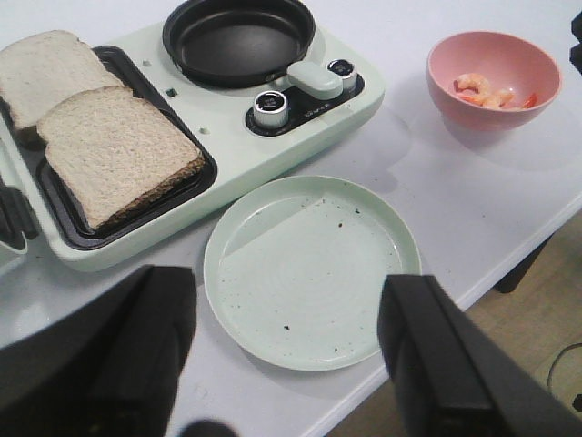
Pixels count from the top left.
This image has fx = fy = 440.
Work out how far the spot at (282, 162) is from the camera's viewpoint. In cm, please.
41.8 cm, roughly.

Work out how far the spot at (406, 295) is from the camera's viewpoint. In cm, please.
10.2 cm, roughly.

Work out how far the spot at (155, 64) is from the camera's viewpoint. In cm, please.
48.6 cm, roughly.

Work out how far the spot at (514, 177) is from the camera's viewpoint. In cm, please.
45.9 cm, roughly.

